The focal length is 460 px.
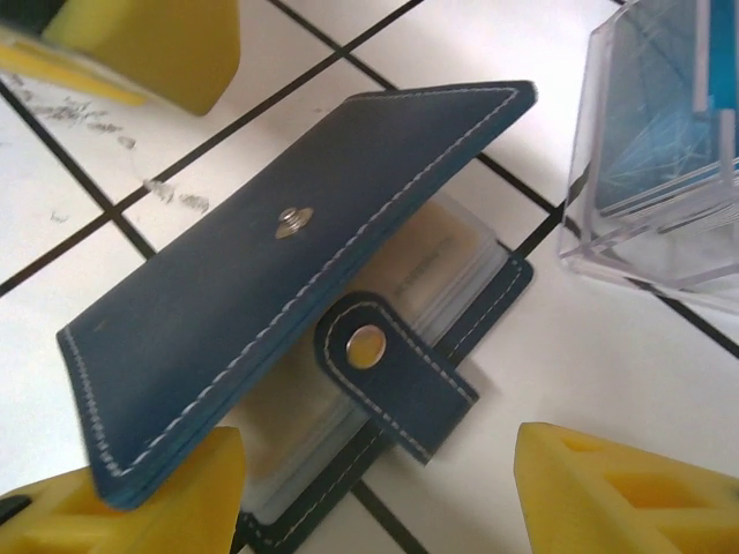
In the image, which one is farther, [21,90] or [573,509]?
[21,90]

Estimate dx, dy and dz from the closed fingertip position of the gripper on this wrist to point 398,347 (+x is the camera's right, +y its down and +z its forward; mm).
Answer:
(5, -19, 16)

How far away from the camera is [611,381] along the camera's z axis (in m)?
0.124

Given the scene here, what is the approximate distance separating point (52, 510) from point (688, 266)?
0.162 meters

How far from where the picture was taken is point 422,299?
0.404 feet

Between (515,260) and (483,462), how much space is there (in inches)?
2.29

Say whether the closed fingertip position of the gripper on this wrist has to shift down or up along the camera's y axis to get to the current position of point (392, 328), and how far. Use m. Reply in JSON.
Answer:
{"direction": "up", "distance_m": 0.023}

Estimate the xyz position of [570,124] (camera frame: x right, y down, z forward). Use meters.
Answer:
(0.071, -0.055, 0.159)

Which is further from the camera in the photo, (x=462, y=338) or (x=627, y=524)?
(x=462, y=338)

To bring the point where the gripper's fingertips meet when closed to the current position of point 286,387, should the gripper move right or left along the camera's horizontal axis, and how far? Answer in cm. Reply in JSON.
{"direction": "left", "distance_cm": 2.3}

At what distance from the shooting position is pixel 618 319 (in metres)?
0.131

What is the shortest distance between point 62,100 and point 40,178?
0.033 metres

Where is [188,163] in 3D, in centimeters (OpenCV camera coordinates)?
(-6.0, -4.0, 15.1)

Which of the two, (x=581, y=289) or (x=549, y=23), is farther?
(x=549, y=23)

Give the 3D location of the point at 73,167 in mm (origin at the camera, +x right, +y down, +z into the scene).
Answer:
(-98, -38, 150)

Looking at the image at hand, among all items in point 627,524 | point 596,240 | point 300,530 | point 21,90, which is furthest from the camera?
point 21,90

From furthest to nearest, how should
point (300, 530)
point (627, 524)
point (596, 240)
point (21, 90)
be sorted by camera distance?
point (21, 90) → point (596, 240) → point (300, 530) → point (627, 524)

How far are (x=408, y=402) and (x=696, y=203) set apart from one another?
0.082 meters

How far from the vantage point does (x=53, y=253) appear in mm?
138

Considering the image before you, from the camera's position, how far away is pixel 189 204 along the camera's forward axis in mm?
145

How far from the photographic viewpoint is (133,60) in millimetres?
63

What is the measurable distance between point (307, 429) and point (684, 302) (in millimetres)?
114

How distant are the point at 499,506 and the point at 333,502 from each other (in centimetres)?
4.1

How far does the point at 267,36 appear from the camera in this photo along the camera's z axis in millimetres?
174

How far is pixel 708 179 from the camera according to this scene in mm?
103

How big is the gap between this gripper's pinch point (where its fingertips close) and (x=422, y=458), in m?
0.022

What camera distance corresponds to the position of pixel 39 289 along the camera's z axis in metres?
0.133
